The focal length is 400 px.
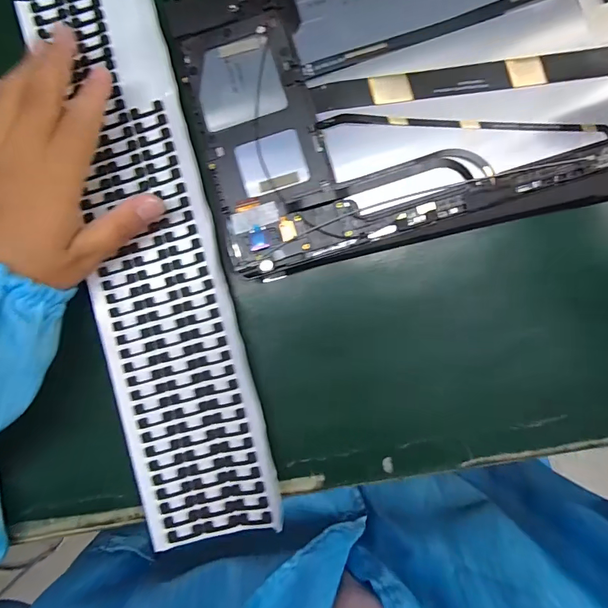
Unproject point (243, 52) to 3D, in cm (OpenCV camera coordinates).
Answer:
(-3.1, -12.7, 18.9)

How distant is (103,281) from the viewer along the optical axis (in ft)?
0.719

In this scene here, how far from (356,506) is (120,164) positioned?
25.0 centimetres

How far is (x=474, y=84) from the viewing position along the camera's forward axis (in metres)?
0.185

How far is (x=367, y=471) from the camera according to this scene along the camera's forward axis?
0.228 m

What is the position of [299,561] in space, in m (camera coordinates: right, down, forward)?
(-0.003, 0.122, 0.202)

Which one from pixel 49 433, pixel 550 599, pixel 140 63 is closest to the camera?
pixel 550 599

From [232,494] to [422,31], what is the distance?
25.9cm

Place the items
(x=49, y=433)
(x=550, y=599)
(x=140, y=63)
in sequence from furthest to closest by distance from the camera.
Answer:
(x=49, y=433) > (x=140, y=63) > (x=550, y=599)

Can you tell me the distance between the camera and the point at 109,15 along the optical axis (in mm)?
210

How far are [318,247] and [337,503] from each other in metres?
0.168

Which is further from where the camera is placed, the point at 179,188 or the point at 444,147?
the point at 179,188

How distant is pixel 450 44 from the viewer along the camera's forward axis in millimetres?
184

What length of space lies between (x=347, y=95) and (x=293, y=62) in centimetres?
3.2

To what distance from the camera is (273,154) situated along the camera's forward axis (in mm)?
192

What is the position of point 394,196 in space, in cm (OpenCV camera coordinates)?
(4.4, -5.3, 19.2)

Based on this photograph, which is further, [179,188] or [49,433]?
[49,433]

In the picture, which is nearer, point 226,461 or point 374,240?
point 374,240

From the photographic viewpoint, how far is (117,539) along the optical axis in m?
0.259

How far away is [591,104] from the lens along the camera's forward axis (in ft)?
0.600

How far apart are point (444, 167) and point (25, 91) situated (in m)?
0.204

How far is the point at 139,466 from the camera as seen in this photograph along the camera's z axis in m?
0.224

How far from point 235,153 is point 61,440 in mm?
208
